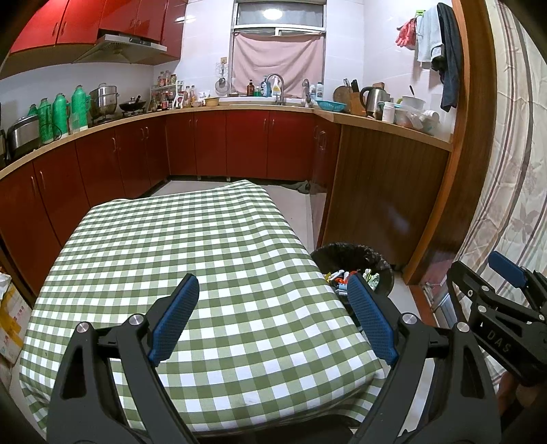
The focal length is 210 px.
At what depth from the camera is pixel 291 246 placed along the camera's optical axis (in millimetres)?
347

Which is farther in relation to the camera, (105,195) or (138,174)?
(138,174)

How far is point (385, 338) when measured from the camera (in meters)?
0.063

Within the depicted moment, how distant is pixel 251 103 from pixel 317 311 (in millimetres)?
2320

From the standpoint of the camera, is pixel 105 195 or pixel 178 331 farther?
pixel 105 195

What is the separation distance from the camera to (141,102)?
1485 mm

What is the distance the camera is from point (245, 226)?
1.286 feet

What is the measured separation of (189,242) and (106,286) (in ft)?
0.540

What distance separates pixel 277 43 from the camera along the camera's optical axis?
1.778 meters

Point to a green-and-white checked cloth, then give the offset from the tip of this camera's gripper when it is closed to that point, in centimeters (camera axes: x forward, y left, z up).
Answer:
[190,252], offset (18.8, 13.4, -1.6)

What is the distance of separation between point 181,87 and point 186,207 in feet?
7.468

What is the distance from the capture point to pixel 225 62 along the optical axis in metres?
1.851

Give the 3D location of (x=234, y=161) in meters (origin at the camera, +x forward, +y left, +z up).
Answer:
(1.931, 0.386, 0.570)

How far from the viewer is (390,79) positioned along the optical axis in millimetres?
1205

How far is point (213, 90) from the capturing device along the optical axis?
2.011 m

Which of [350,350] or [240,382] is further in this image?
[350,350]

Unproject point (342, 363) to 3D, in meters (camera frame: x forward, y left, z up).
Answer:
(0.177, -0.072, -0.151)

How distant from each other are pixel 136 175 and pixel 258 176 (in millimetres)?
1134
